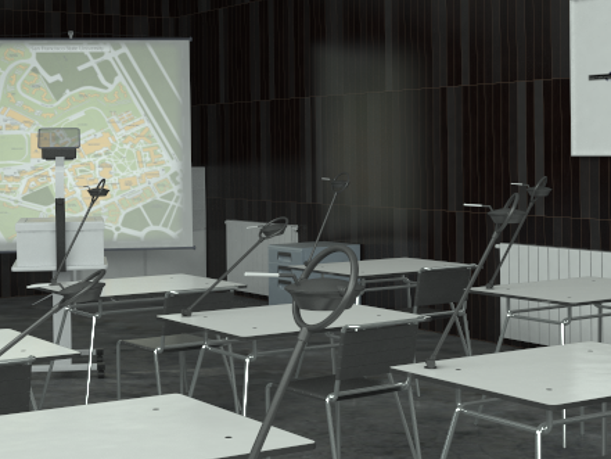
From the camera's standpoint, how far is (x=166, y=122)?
10.4 m

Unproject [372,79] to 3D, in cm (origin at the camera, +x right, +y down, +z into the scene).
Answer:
(51, -115, 939)

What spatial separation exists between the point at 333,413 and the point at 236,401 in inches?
23.2

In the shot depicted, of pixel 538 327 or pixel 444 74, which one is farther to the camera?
pixel 444 74

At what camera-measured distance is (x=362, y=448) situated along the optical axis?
5.56 meters

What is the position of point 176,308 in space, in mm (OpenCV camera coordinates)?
(-596, 363, 5672)

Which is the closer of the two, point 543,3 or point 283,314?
point 283,314

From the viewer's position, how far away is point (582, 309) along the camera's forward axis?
302 inches

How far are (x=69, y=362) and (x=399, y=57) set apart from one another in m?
3.47

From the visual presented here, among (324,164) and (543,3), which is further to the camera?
(324,164)

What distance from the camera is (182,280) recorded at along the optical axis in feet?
21.1

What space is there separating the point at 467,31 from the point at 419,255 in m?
1.68

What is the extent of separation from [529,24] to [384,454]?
3.60m

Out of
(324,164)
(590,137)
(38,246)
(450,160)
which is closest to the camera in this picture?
(38,246)

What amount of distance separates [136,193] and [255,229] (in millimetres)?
1105

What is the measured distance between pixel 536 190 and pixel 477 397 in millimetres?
1402

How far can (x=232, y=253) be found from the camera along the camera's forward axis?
36.3 feet

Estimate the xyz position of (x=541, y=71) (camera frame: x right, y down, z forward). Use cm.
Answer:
(151, -102, 794)

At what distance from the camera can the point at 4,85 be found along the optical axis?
1012 centimetres

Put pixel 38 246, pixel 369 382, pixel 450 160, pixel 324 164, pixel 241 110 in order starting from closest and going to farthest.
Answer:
pixel 369 382, pixel 38 246, pixel 450 160, pixel 324 164, pixel 241 110

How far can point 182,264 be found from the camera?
11461 millimetres

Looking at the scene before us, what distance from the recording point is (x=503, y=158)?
325 inches

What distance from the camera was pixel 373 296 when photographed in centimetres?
952
